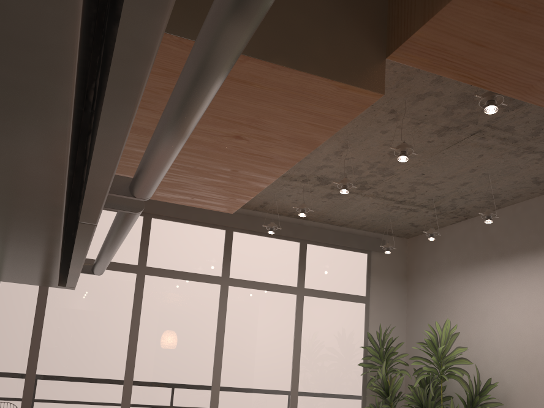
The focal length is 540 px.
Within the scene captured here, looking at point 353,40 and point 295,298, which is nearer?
point 353,40

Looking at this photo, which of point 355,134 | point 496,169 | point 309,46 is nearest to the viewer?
point 309,46

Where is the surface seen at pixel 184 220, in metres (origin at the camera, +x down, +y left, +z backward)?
(0.20, 1.06, -6.55)

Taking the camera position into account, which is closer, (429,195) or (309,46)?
(309,46)

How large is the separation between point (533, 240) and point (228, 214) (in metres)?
3.43

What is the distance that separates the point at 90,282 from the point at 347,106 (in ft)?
14.2

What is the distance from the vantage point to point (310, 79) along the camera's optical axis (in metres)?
2.36

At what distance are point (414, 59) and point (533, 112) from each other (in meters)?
2.06

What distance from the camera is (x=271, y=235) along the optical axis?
22.7ft

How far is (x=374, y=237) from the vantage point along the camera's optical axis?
296 inches

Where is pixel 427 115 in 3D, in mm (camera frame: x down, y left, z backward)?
(-663, -1183, -4254)

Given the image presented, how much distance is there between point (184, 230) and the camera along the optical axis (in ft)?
21.4

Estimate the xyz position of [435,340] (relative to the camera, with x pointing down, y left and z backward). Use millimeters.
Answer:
(1415, -1699, -5549)

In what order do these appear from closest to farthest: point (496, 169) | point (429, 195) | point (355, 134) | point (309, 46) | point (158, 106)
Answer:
1. point (309, 46)
2. point (158, 106)
3. point (355, 134)
4. point (496, 169)
5. point (429, 195)

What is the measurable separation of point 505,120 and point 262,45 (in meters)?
2.68

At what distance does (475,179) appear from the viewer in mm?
5416

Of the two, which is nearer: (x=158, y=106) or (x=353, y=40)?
(x=353, y=40)

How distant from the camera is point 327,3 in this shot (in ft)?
8.04

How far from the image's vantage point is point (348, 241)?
7298 mm

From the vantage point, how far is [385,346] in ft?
23.5

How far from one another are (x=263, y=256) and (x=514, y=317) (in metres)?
2.95

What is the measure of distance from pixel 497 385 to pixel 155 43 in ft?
20.7

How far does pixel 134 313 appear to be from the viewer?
603 cm
